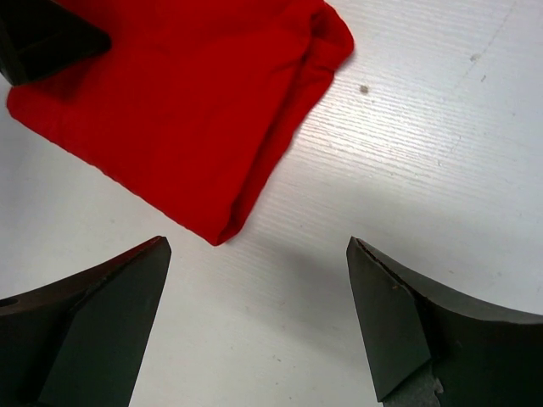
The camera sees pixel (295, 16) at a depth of 8.7 inches.
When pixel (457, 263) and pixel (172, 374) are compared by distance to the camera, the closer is pixel (457, 263).
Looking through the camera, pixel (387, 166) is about 9.7 inches away.
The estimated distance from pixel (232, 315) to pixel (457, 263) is 7.4 inches.
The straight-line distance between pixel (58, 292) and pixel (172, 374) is 11.1 inches.
